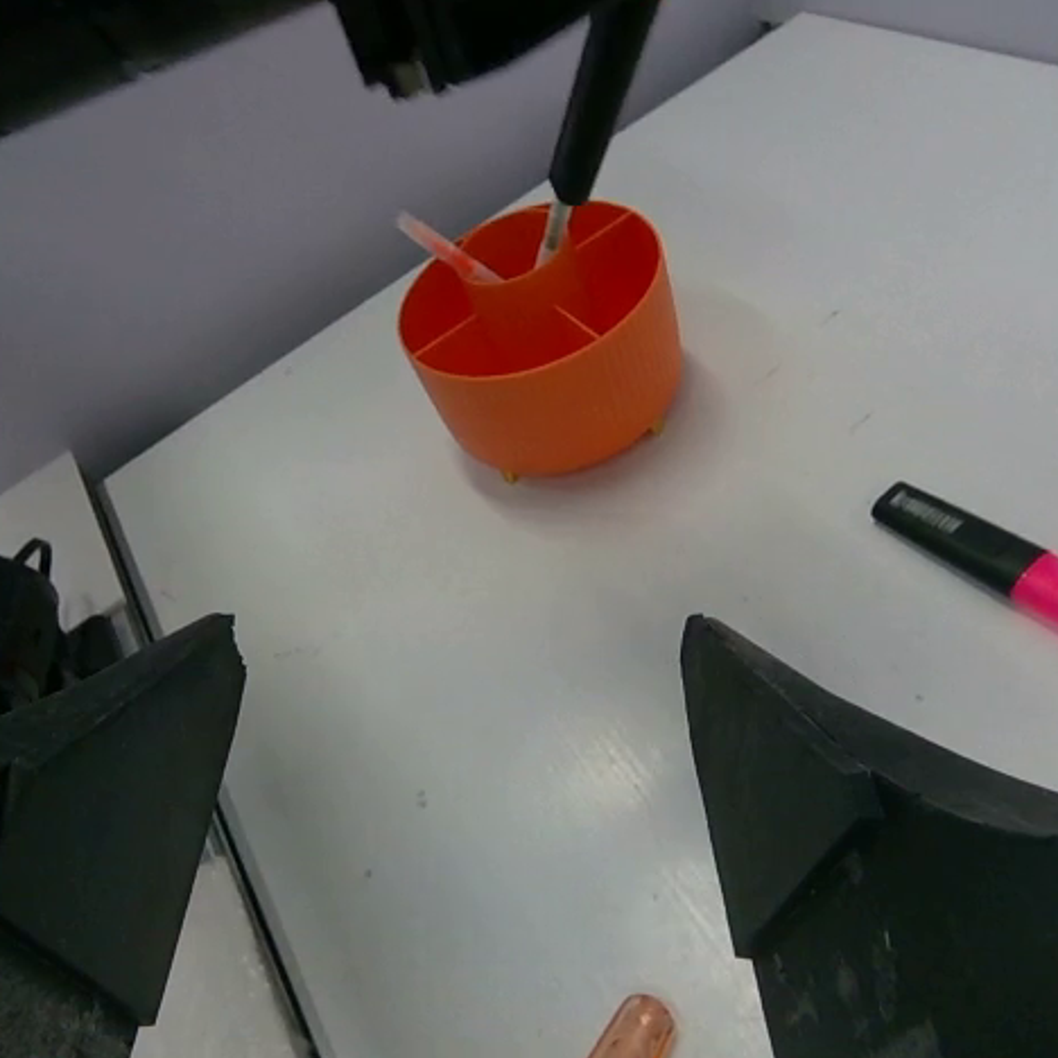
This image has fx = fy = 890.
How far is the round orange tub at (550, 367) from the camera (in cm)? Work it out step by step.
Actual span ≈ 13.5 cm
Opposite edges: (432, 397), (667, 280)
Span in pixels = √((667 − 432)² + (397 − 280)²) = 263 px
Depth = focal length × actual span ÷ span in pixels = 890 × 13.5 ÷ 263 = 45.7 cm
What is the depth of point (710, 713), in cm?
13.0
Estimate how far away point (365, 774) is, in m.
0.434
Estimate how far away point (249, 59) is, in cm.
60.7
